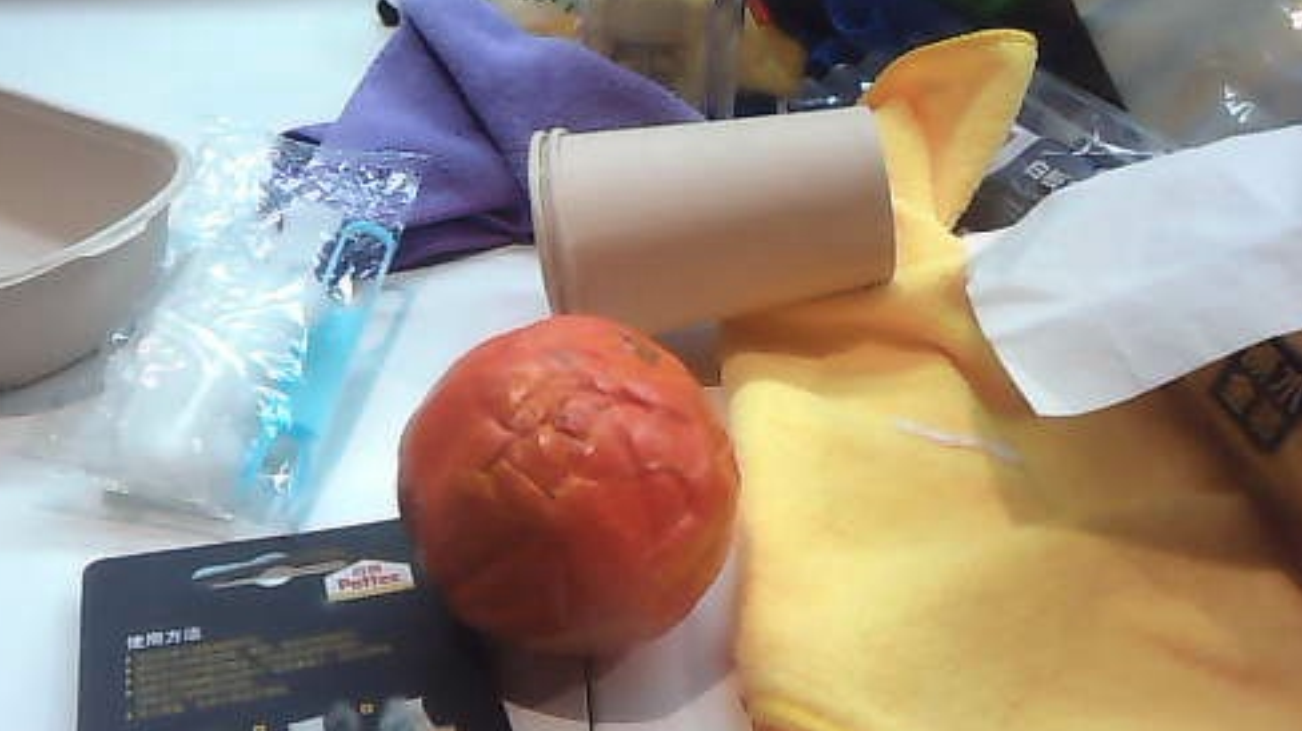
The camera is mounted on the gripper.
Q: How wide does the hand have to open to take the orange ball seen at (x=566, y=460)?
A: About 0.070 meters across.
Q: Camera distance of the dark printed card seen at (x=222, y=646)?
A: It's roughly 0.278 meters from the lens.
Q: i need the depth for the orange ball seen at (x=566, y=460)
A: Depth: 0.245 meters.
